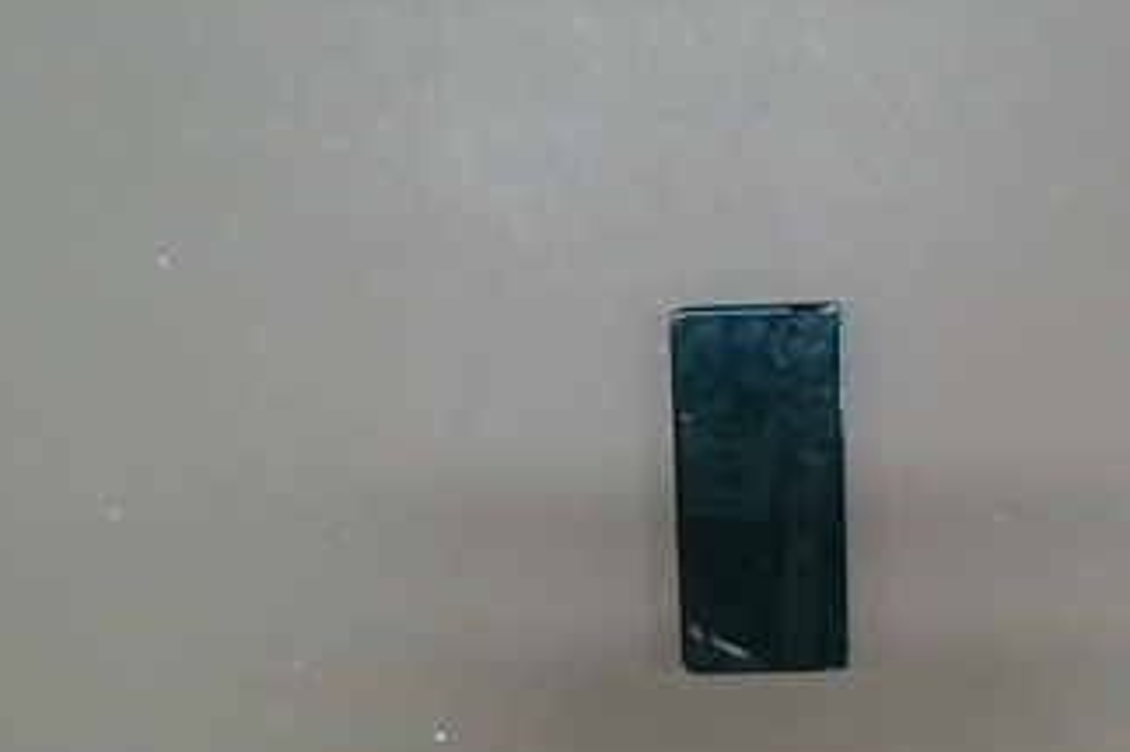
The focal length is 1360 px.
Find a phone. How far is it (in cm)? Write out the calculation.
Position in the image: (764, 487)
Endpoints: (754, 305), (764, 668)
Span in pixels = sqrt((764 - 754)**2 + (668 - 305)**2) = 363 px
Physical span ~ 15.7 cm
Distance from the camera = focal length * physical span / span in pixels = 1360 * 15.7 / 363 = 58.8 cm
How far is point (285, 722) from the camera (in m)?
0.590
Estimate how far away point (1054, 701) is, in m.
0.592
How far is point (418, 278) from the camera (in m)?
0.567
